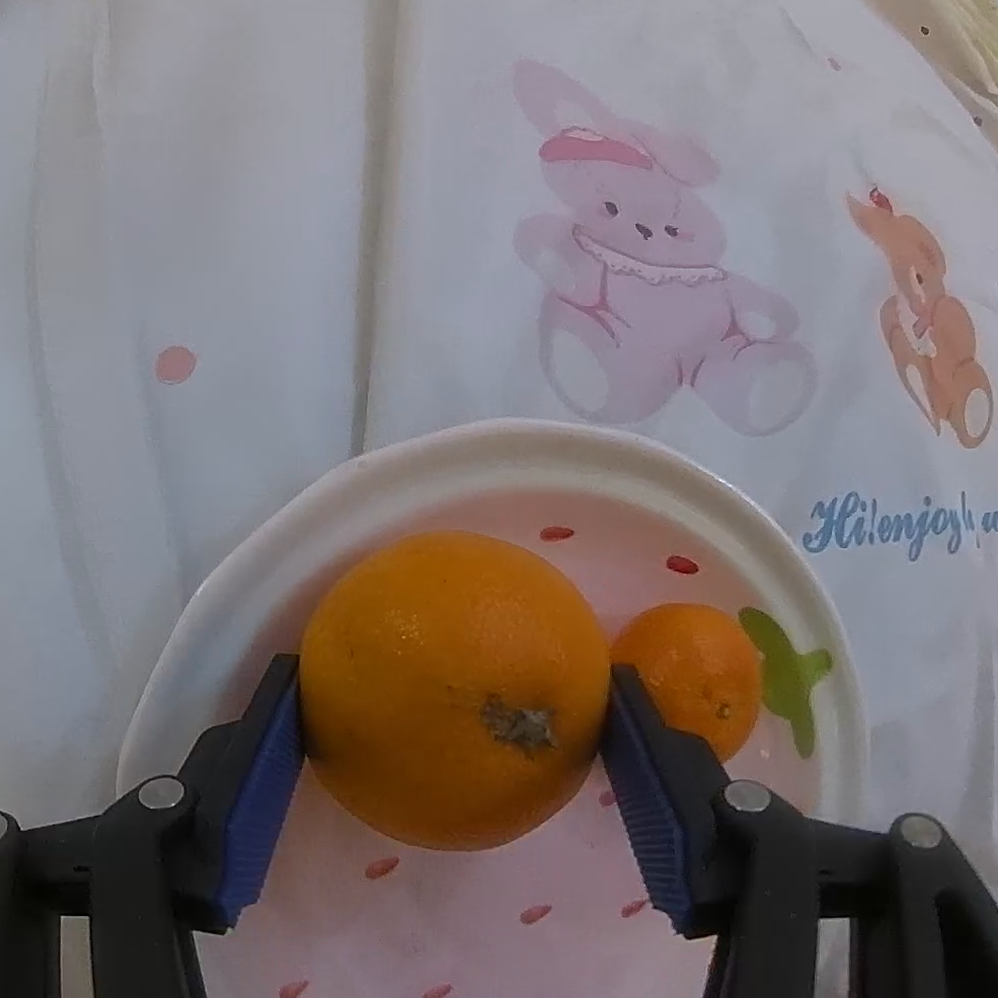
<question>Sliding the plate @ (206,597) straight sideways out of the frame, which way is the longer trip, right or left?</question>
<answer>right</answer>
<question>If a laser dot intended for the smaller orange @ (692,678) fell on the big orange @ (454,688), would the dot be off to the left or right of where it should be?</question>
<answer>left</answer>
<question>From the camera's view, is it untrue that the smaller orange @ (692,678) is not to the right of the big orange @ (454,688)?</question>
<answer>yes</answer>
